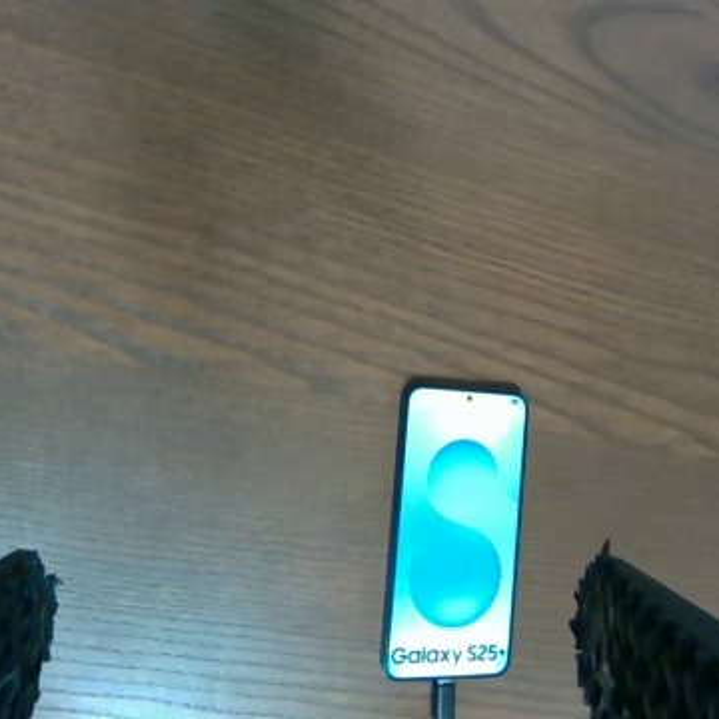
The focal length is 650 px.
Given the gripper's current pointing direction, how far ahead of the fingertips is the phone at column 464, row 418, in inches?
9.2 in more.
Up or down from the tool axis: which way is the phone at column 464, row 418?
Move down.
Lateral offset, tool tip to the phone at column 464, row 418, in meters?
About 0.078 m to the right.
